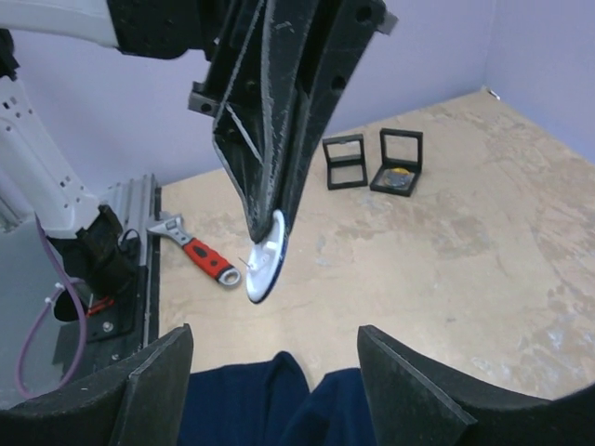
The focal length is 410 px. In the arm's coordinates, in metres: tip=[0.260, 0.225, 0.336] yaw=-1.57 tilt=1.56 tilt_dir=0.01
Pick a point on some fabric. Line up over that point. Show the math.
Fabric: at (250, 406)
Spot straight below the gripper: below the image
Gap right in the image ~ -0.096 m
Gap up in the image ~ 0.115 m
Image right, in the arm's axes = (cos(yaw), sin(yaw)) = (cos(-1.57), sin(-1.57)) = (0.001, -1.000)
Image up, in the arm's axes = (-sin(yaw), cos(yaw)) = (1.000, 0.001)
Move = gap right * image right + gap up * image up = -0.096 * (0.001, -1.000) + 0.115 * (1.000, 0.001) = (0.115, 0.096) m
Target = tip + move = (0.260, 0.225) + (0.115, 0.096) = (0.375, 0.321) m
Distance to move = sqrt(0.115**2 + 0.096**2) = 0.150 m
Already lined up (within 0.02 m)? 0.150 >= 0.02, so no
